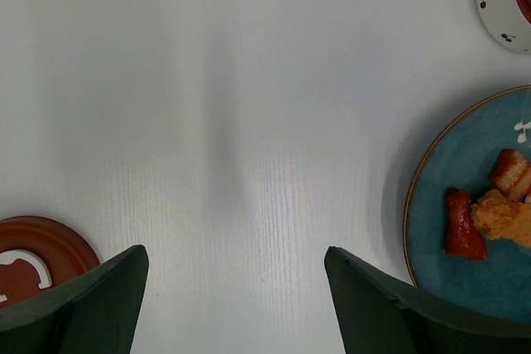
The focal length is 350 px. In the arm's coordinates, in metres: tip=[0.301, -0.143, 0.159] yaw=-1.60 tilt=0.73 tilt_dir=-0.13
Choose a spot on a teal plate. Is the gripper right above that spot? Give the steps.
Teal plate: pixel (491, 285)
Going straight down, the gripper lands at: (224, 210)
Error right in the picture ≈ 0.239 m
Error up in the picture ≈ -0.067 m
Picture right, in the arm's axes = (cos(yaw), sin(yaw)) = (cos(-1.60), sin(-1.60)) = (-0.029, -1.000)
Picture up, in the arm's axes = (-sin(yaw), cos(yaw)) = (1.000, -0.029)
Move = error right · picture right + error up · picture up = 0.239 · (-0.029, -1.000) + (-0.067) · (1.000, -0.029) = (-0.074, -0.237) m
Target = tip + move = (0.301, -0.143) + (-0.074, -0.237) = (0.227, -0.380) m
Distance to move = √((-0.074)² + (-0.237)²) = 0.248 m
Lined up (within 0.02 m)? 0.248 ≥ 0.02, so no
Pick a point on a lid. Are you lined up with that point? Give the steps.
Lid: pixel (23, 256)
Going straight down, the gripper lands at: (224, 210)
Error right in the picture ≈ -0.158 m
Error up in the picture ≈ -0.035 m
Picture right, in the arm's axes = (cos(yaw), sin(yaw)) = (cos(-1.60), sin(-1.60)) = (-0.029, -1.000)
Picture up, in the arm's axes = (-sin(yaw), cos(yaw)) = (1.000, -0.029)
Move = error right · picture right + error up · picture up = -0.158 · (-0.029, -1.000) + (-0.035) · (1.000, -0.029) = (-0.030, 0.159) m
Target = tip + move = (0.301, -0.143) + (-0.030, 0.159) = (0.271, 0.016) m
Distance to move = √((-0.030)² + 0.159²) = 0.162 m
Lined up (within 0.02 m)? 0.162 ≥ 0.02, so no
